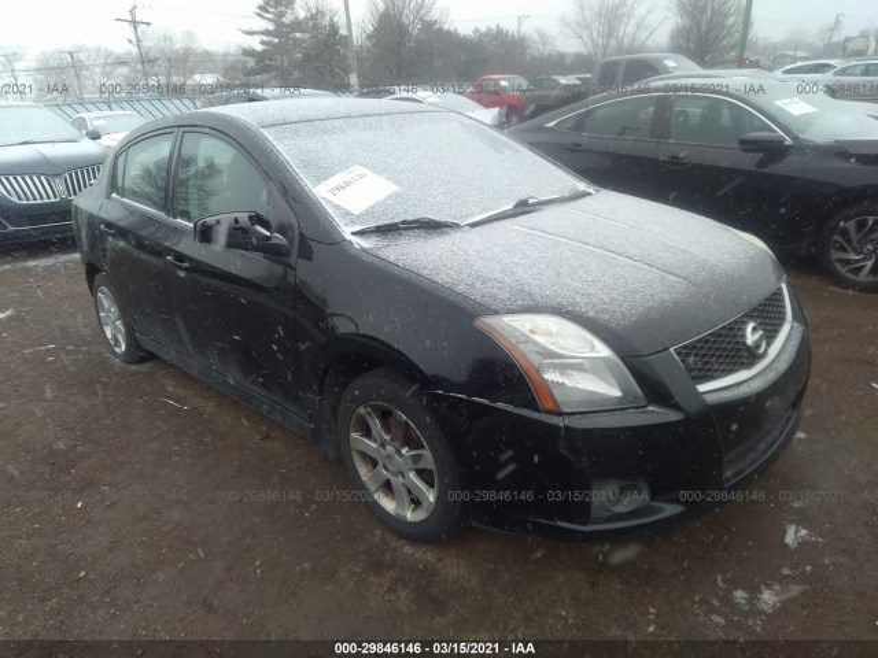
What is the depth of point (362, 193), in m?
2.64
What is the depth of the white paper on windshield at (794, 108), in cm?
503.1
